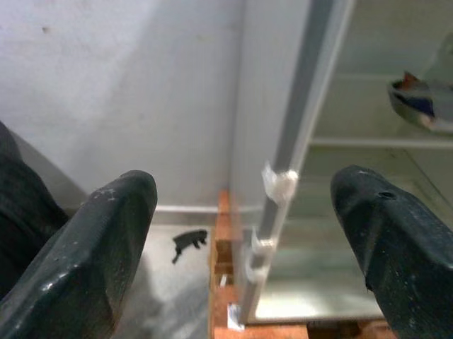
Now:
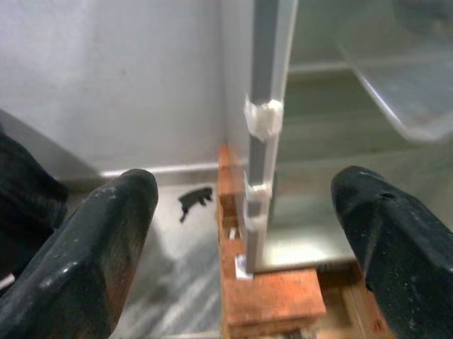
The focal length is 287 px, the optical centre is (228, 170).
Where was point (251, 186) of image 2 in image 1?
[259, 241]
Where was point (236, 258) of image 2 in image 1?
[228, 306]
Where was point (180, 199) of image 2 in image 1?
[174, 239]
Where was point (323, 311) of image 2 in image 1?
out of view
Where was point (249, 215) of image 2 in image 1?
[252, 267]
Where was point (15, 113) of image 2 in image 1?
[30, 140]
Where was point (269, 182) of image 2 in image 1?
[275, 239]
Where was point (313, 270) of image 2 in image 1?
[304, 327]
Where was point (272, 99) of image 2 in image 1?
[291, 170]
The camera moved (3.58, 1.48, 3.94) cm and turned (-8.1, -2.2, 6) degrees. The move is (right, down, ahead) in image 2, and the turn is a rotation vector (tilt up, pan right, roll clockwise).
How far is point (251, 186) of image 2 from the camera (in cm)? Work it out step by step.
Same point in image 1: (259, 241)
Lens distortion: small
With the camera's turn undone = (259, 241) rotated by (8.1, 2.2, -6) degrees = (274, 195)
Parallax in x = 274 - 251 = 23 px
Pixels from centre = 274 - 228 = 46 px
Depth = (focal length * move right - pixels from centre * move ahead) / parallax = (287 * 3.58 - 46 * 3.94) / 23 = (1027.46 - 181.24) / 23 = 846.22 / 23 = 36.8 cm
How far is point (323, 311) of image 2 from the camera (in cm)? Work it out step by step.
Same point in image 1: out of view, so can't triangulate
Depth by eye ~ 57.5 cm
